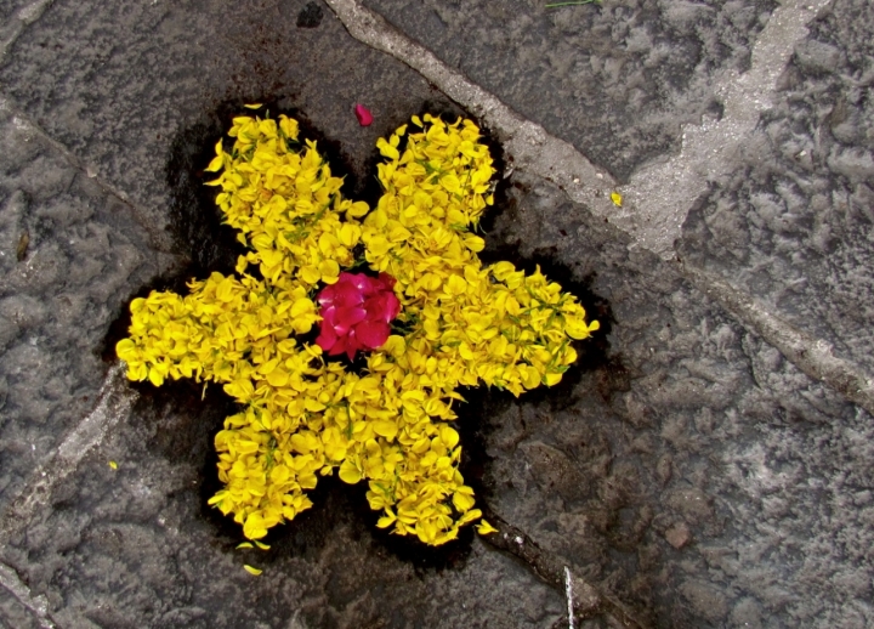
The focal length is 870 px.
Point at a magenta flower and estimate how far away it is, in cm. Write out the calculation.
Position in the image: (356, 313)
Endpoints: (324, 350), (389, 275)
Span in the image = √((389 − 324)² + (350 − 275)²) = 99 px
Actual span ≈ 8.8 cm
Distance = focal length × actual span / span in the image = 870 × 8.8 / 99 = 77.3 cm
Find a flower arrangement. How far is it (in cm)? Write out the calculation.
Position in the image: (353, 312)
Endpoints: (259, 538), (444, 123)
Span in the image = √((444 − 259)² + (538 − 123)²) = 454 px
Actual span ≈ 40.8 cm
Distance = focal length × actual span / span in the image = 870 × 40.8 / 454 = 78.2 cm
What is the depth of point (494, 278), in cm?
79.6
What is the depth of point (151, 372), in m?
0.777
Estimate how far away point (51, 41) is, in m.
0.785
